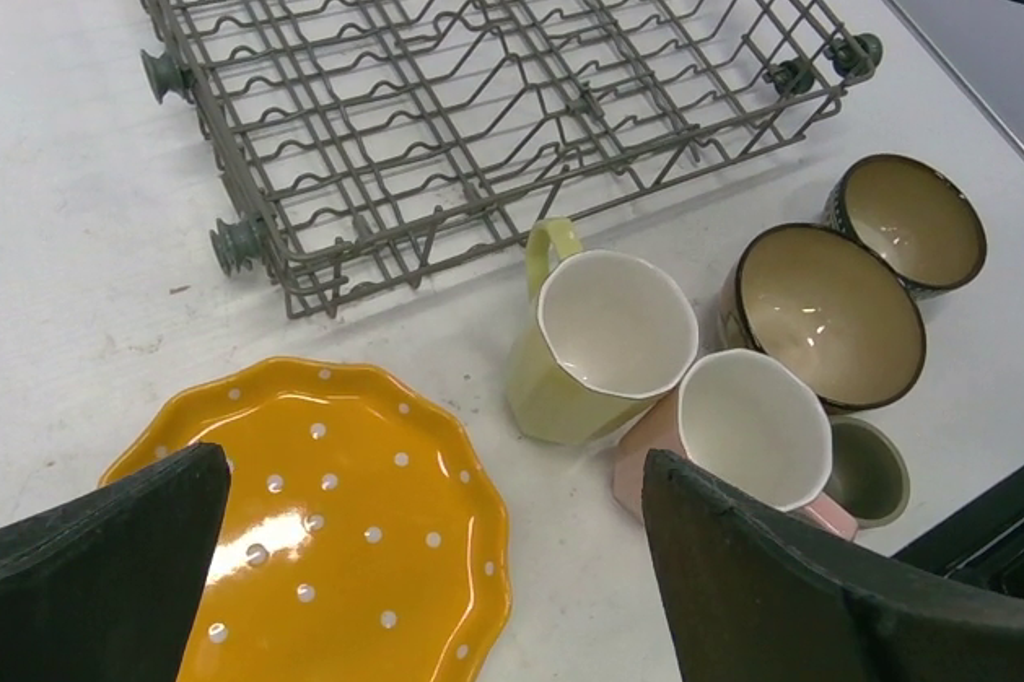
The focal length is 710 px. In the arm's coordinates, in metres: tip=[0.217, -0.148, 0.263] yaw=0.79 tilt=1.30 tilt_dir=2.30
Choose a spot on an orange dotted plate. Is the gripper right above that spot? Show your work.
Orange dotted plate: pixel (352, 614)
Where the gripper would land: (360, 584)
Offset right in the image ~ -0.003 m
Offset up in the image ~ -0.014 m
Image right, in the arm's axes = (cos(yaw), sin(yaw)) = (cos(0.79), sin(0.79)) = (0.704, 0.710)
Image up, in the arm's axes = (-sin(yaw), cos(yaw)) = (-0.710, 0.704)
Move = offset right * image right + offset up * image up = -0.003 * (0.704, 0.710) + (-0.014) * (-0.710, 0.704) = (0.008, -0.012) m
Goal = tip + move = (0.217, -0.148) + (0.008, -0.012) = (0.225, -0.160) m
Length of the move = sqrt(0.008**2 + (-0.012)**2) = 0.014 m
Lined up (within 0.02 m)? 0.014 < 0.02, so yes
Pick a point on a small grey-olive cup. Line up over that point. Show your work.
Small grey-olive cup: pixel (870, 480)
Where the gripper would land: (360, 584)
Offset right in the image ~ 0.308 m
Offset up in the image ~ 0.073 m
Image right, in the arm's axes = (cos(yaw), sin(yaw)) = (cos(0.79), sin(0.79)) = (0.704, 0.710)
Image up, in the arm's axes = (-sin(yaw), cos(yaw)) = (-0.710, 0.704)
Move = offset right * image right + offset up * image up = 0.308 * (0.704, 0.710) + 0.073 * (-0.710, 0.704) = (0.165, 0.270) m
Goal = tip + move = (0.217, -0.148) + (0.165, 0.270) = (0.382, 0.122) m
Length of the move = sqrt(0.165**2 + 0.270**2) = 0.316 m
Lined up before the move (within 0.02 m)? 0.316 >= 0.02, so no
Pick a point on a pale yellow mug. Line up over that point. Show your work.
Pale yellow mug: pixel (606, 345)
Where the gripper would land: (360, 584)
Offset right in the image ~ 0.119 m
Offset up in the image ~ 0.122 m
Image right, in the arm's axes = (cos(yaw), sin(yaw)) = (cos(0.79), sin(0.79)) = (0.704, 0.710)
Image up, in the arm's axes = (-sin(yaw), cos(yaw)) = (-0.710, 0.704)
Move = offset right * image right + offset up * image up = 0.119 * (0.704, 0.710) + 0.122 * (-0.710, 0.704) = (-0.003, 0.170) m
Goal = tip + move = (0.217, -0.148) + (-0.003, 0.170) = (0.214, 0.022) m
Length of the move = sqrt((-0.003)**2 + 0.170**2) = 0.170 m
Lined up before the move (within 0.02 m)? 0.170 >= 0.02, so no
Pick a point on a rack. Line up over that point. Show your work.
Rack: pixel (428, 111)
Where the gripper would land: (360, 584)
Offset right in the image ~ 0.031 m
Offset up in the image ~ 0.344 m
Image right, in the arm's axes = (cos(yaw), sin(yaw)) = (cos(0.79), sin(0.79)) = (0.704, 0.710)
Image up, in the arm's axes = (-sin(yaw), cos(yaw)) = (-0.710, 0.704)
Move = offset right * image right + offset up * image up = 0.031 * (0.704, 0.710) + 0.344 * (-0.710, 0.704) = (-0.222, 0.264) m
Goal = tip + move = (0.217, -0.148) + (-0.222, 0.264) = (-0.005, 0.116) m
Length of the move = sqrt((-0.222)**2 + 0.264**2) = 0.345 m
Lined up before the move (within 0.02 m)? 0.345 >= 0.02, so no
